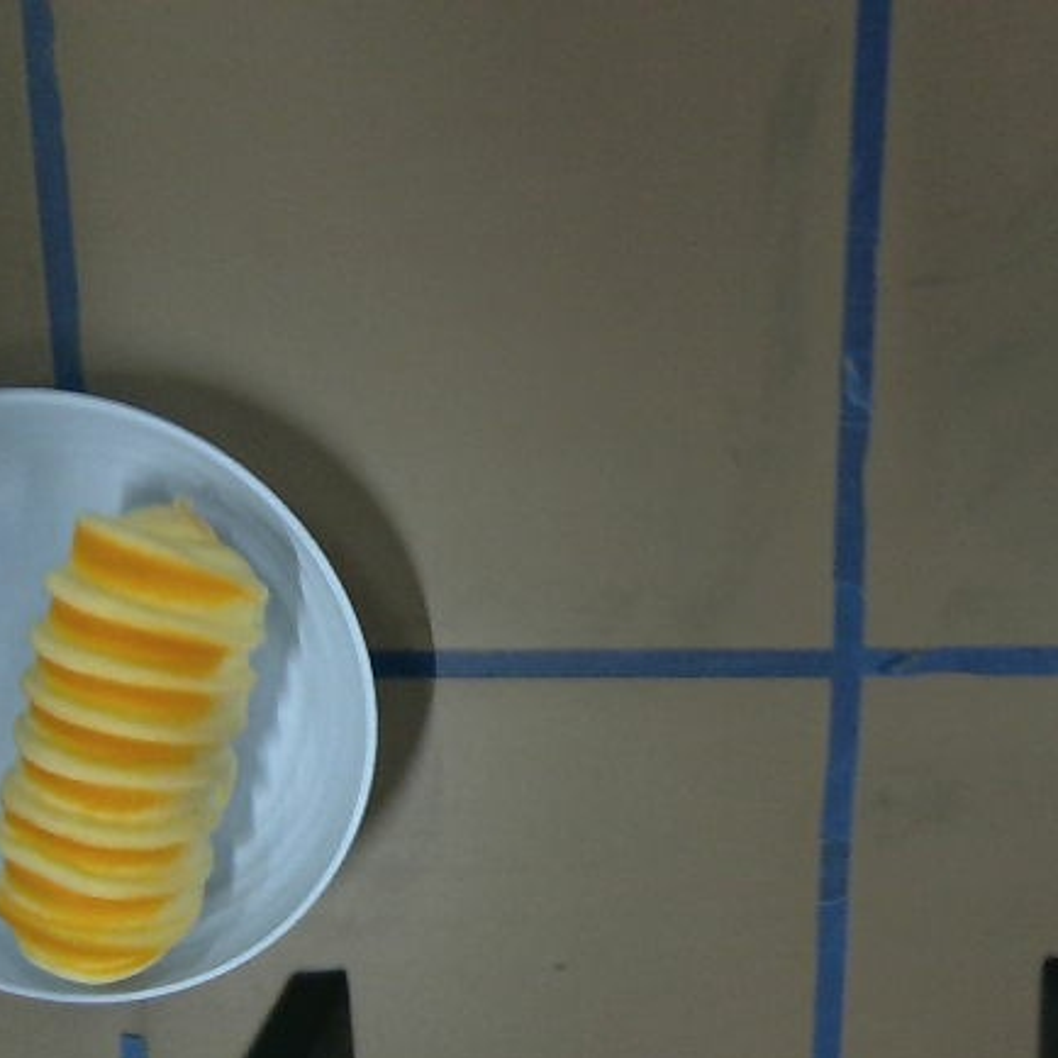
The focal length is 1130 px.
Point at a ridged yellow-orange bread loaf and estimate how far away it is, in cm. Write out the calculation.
Position in the image: (115, 793)
Edges: (78, 981), (175, 503)
Size in pixels = √((175 − 78)² + (981 − 503)²) = 488 px
Actual size ≈ 15.3 cm
Distance from the camera = focal length × actual size / size in pixels = 1130 × 15.3 / 488 = 35.4 cm
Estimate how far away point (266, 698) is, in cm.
37.4
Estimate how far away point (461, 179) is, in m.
0.34
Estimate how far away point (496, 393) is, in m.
0.35
